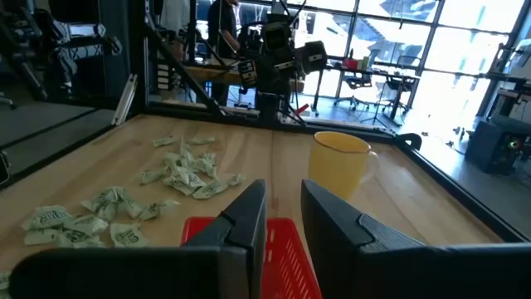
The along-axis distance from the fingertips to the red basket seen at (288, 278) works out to eleven centimetres.
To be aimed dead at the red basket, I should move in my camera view down.
